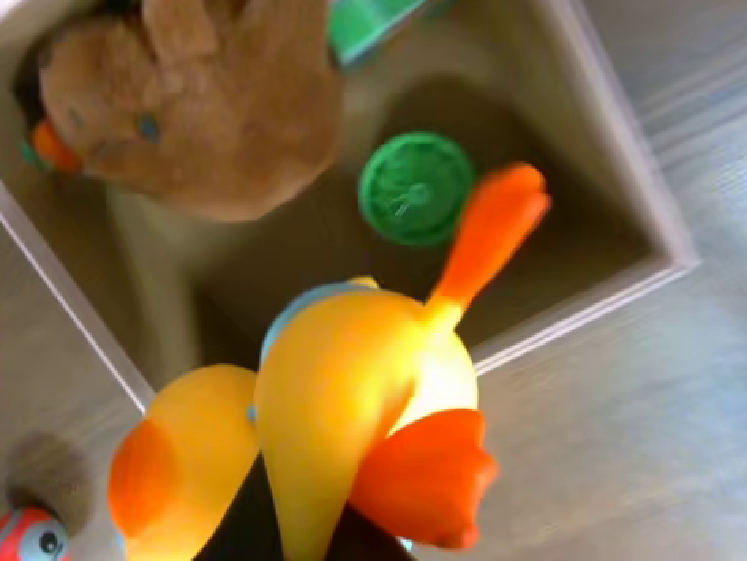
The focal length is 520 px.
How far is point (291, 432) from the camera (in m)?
0.074
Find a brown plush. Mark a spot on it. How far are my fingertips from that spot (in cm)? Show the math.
Where the fingertips would meet: at (303, 459), depth: about 9.5 cm
Brown plush: at (210, 68), depth: about 17.2 cm
Ahead = object depth - fingertip depth = 17.2 - 9.5 = 7.7 cm
Right of the fingertips: about -3.2 cm
Down from the fingertips: about -10.4 cm
Distance = sqrt(ahead^2 + right^2 + down^2) = sqrt(7.7^2 + (-3.2)^2 + (-10.4)^2) = 13.3 cm
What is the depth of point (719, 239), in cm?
24.2
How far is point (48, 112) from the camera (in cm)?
18.7
